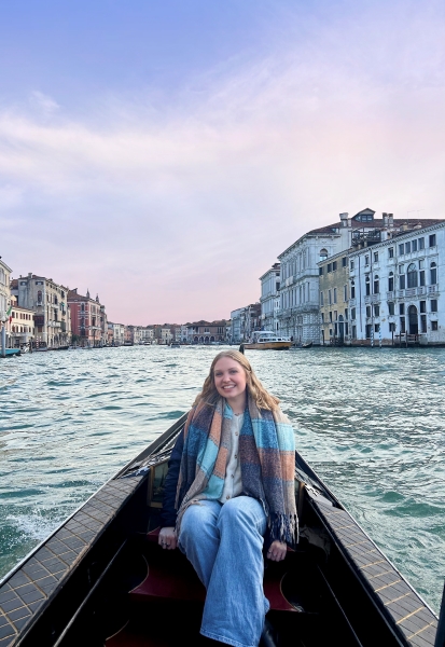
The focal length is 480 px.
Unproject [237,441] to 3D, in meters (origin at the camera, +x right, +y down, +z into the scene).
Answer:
(0.06, 0.44, 1.77)

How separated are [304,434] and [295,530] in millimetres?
4437

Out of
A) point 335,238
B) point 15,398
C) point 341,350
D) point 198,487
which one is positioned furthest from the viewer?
point 335,238

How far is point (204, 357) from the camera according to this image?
3262cm

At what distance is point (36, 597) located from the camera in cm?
128

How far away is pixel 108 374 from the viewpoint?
1720 centimetres

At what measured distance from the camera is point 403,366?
16438 mm

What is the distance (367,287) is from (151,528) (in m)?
35.0

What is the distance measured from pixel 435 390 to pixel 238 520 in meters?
9.40

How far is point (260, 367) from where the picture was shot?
65.1ft

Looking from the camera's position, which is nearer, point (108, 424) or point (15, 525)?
point (15, 525)

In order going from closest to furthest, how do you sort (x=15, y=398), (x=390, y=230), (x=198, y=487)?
(x=198, y=487)
(x=15, y=398)
(x=390, y=230)

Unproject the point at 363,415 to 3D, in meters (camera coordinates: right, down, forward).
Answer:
(2.18, 1.43, 7.37)

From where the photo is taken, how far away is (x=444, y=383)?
10969 millimetres

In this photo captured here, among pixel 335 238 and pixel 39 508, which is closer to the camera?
pixel 39 508

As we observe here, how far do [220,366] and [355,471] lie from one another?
3176 millimetres

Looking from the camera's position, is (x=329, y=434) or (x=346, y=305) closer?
(x=329, y=434)

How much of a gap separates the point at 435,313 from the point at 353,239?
13460 millimetres

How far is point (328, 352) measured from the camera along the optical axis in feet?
101

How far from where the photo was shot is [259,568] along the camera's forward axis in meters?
1.47

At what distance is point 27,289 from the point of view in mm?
53000

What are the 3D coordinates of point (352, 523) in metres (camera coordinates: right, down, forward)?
(0.52, 0.79, 1.89)

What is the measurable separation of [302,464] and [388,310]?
105 ft
